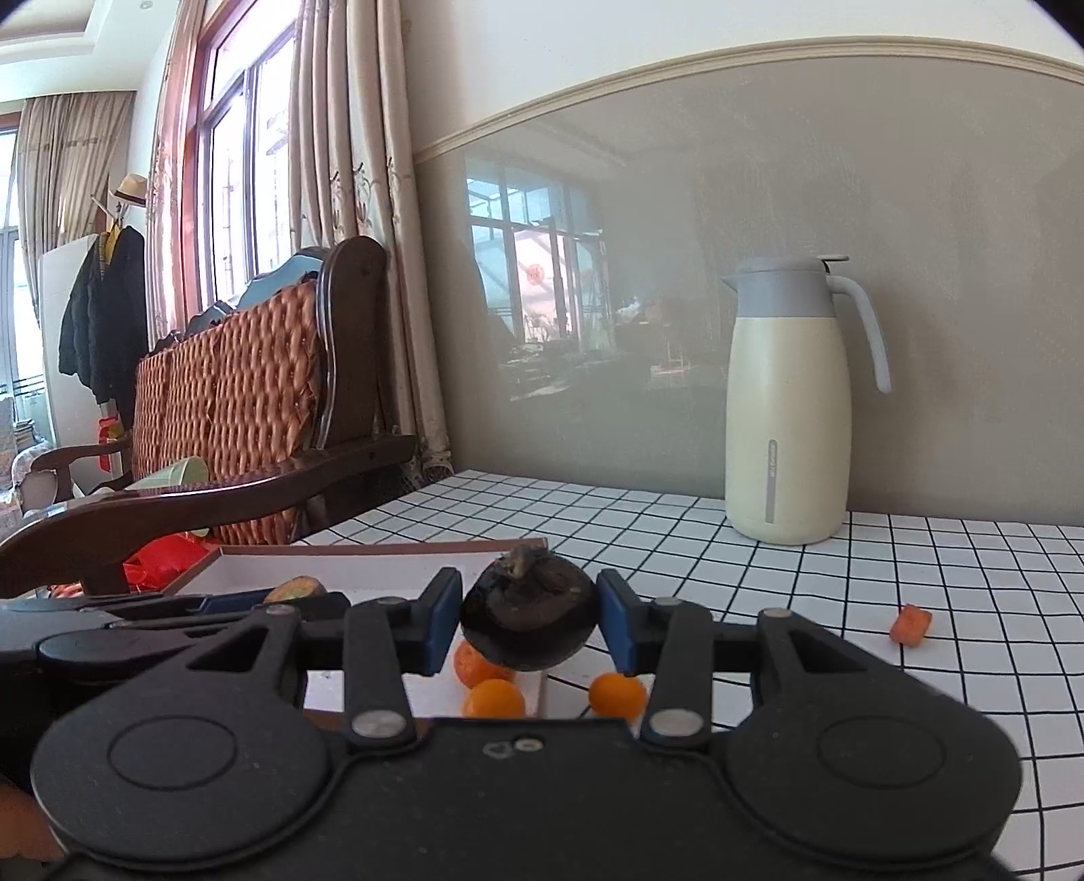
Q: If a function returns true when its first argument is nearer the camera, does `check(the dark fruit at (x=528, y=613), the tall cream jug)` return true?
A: yes
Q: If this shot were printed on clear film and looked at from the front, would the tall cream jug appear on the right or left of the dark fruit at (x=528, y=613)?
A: right
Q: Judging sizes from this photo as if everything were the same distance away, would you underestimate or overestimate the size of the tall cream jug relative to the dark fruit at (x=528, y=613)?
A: underestimate
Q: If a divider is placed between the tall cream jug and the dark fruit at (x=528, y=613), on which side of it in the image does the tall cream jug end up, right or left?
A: right
